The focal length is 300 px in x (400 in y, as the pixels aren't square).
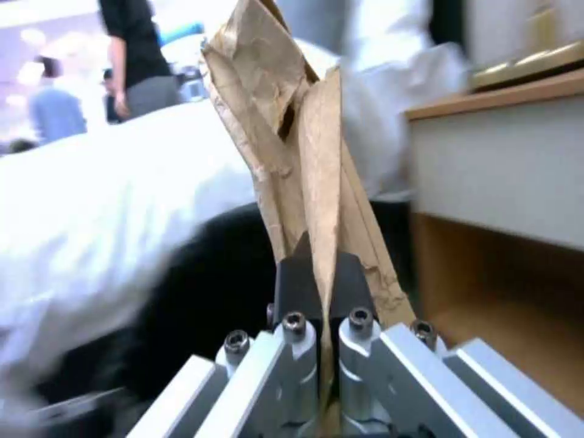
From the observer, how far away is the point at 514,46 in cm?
70.3

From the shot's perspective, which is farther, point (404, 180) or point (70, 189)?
point (404, 180)

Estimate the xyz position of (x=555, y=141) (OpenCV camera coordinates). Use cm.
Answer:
(33.8, -7.1, 38.0)

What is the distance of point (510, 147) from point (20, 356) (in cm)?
76.3

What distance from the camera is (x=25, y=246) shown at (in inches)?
16.56

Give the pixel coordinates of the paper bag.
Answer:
(298,152)

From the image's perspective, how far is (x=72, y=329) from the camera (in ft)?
1.52

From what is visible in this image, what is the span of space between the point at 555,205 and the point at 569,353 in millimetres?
273

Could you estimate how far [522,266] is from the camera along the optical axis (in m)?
0.76

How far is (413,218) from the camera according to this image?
2.180 feet

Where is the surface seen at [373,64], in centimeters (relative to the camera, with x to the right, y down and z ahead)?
(20.4, -28.2, 74.4)

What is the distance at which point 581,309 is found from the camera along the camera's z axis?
0.60 meters

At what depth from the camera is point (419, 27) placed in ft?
2.51

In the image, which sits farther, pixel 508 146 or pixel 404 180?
pixel 404 180

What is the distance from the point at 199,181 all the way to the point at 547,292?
0.76 metres

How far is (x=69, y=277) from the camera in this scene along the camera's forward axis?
44.0cm

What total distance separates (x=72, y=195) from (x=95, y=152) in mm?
59
